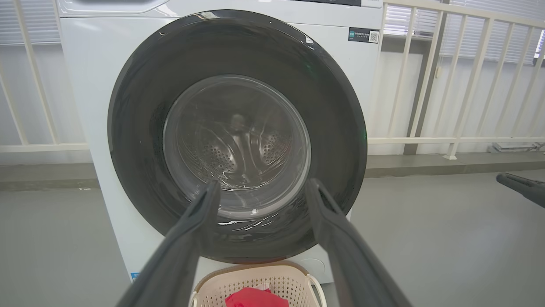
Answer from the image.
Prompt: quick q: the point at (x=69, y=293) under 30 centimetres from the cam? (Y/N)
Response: N

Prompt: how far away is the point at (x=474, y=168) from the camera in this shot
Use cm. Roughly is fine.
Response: 140

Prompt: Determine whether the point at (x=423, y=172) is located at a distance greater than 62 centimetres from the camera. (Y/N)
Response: Y

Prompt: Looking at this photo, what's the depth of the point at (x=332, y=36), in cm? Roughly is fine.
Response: 40

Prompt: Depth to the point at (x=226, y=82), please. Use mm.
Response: 395

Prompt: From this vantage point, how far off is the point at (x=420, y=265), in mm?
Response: 712

